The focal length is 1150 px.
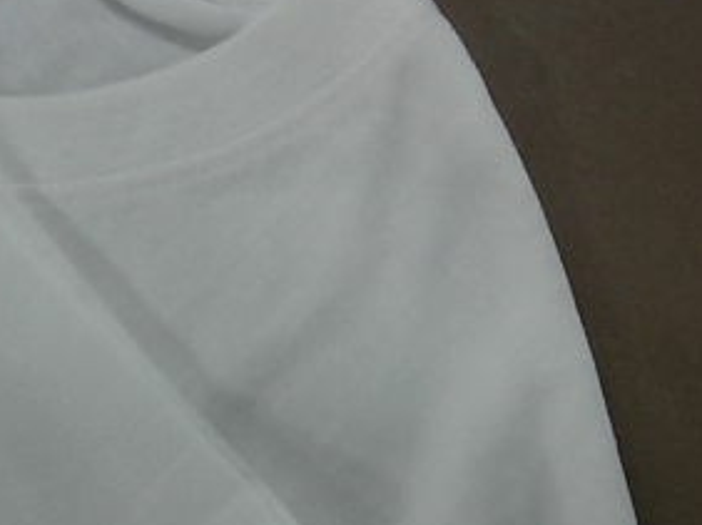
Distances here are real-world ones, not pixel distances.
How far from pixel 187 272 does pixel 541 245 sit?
71 millimetres

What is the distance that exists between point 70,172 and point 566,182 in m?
0.103

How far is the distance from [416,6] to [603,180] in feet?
0.169

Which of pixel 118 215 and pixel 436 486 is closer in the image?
pixel 436 486

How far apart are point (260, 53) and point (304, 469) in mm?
85

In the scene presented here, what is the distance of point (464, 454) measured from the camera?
0.689ft

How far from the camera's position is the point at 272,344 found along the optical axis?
22.4cm

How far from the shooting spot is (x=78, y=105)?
0.246 metres

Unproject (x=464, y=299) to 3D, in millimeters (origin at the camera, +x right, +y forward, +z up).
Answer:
(21, 216, -7)

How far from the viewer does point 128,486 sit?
0.734 feet

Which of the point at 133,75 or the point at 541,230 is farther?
the point at 133,75

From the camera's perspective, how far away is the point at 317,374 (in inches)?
8.69

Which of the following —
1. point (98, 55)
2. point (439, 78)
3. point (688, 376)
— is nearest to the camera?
point (688, 376)

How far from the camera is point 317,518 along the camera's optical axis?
0.214 m

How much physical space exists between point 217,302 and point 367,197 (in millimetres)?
36

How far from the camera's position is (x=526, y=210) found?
217mm

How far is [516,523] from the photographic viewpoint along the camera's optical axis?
20.5 cm

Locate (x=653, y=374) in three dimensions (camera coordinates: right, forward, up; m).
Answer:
(0.055, 0.207, -0.020)

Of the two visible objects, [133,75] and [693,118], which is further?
[133,75]

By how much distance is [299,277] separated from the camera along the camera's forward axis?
22.6 centimetres

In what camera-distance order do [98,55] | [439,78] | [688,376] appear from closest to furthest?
[688,376] < [439,78] < [98,55]

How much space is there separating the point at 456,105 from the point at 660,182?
0.042m

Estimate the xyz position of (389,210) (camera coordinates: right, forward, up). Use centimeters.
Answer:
(0.8, 22.4, 1.0)
